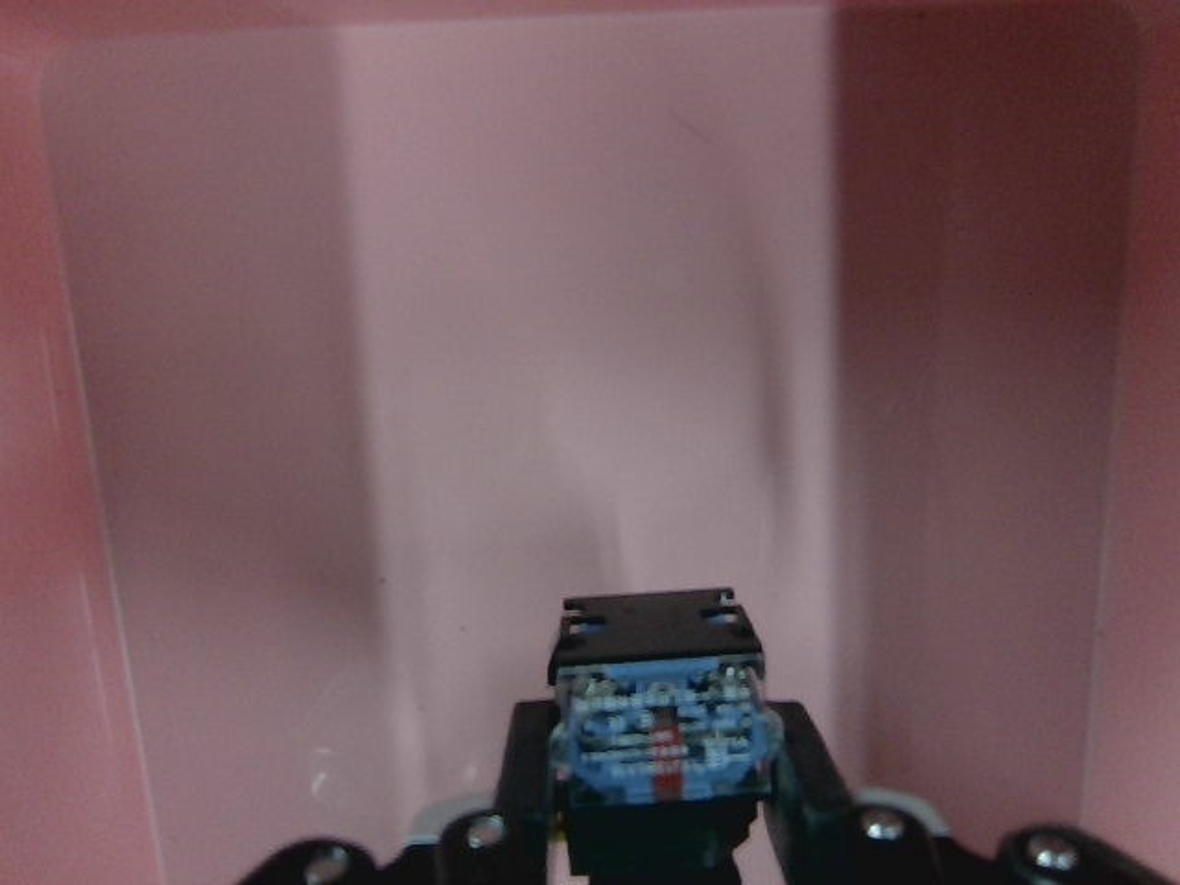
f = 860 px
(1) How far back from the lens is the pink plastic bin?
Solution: around 6.9 in
